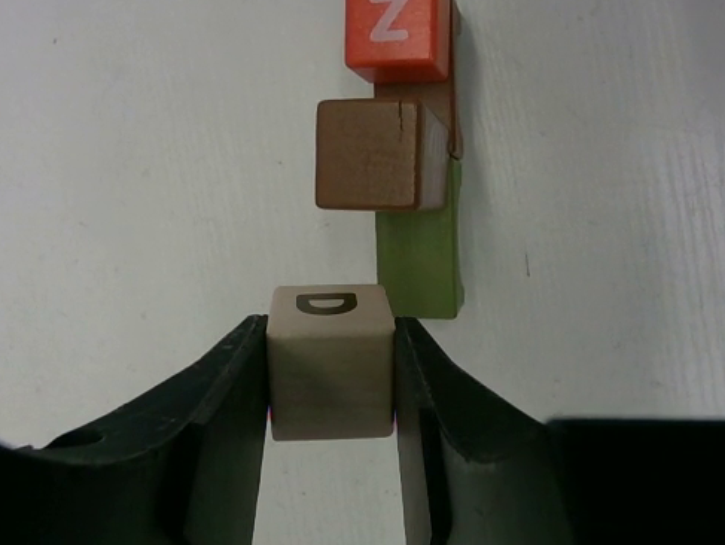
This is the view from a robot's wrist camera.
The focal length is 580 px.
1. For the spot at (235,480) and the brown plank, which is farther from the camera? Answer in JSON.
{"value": "brown plank"}
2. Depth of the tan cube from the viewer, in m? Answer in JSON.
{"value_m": 0.130}
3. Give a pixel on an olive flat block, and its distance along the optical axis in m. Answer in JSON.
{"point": [419, 261], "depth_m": 0.221}
